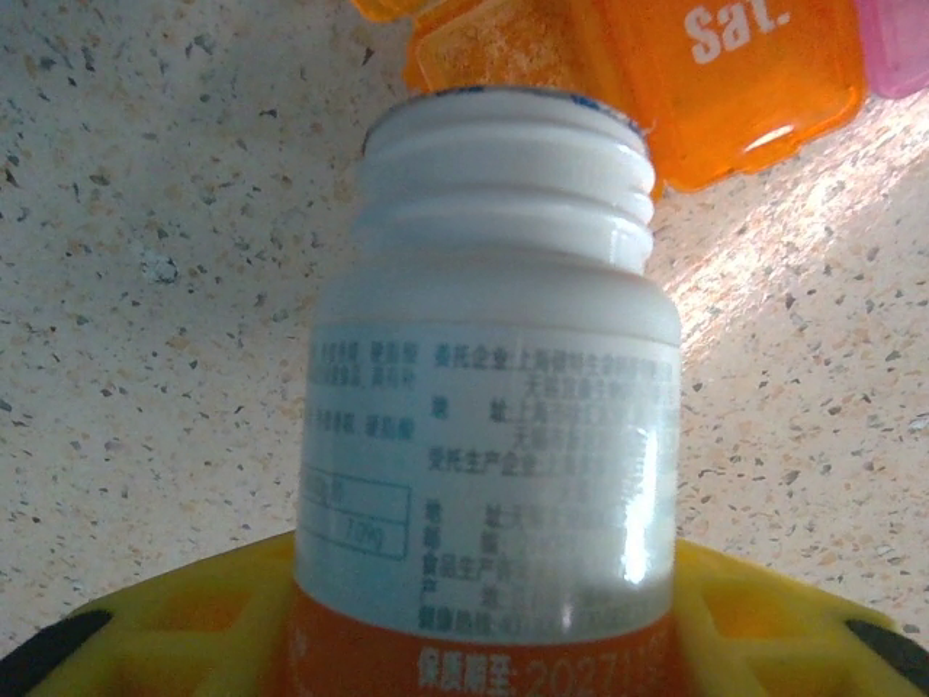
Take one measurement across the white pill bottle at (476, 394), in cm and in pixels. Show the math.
True span ~ 4.3 cm
Edges: (308, 389), (678, 402)
Apparent span = sqrt((678 - 308)**2 + (402 - 389)**2) = 370 px
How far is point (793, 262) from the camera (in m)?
0.11
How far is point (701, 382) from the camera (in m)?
0.13
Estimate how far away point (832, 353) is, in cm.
12.2
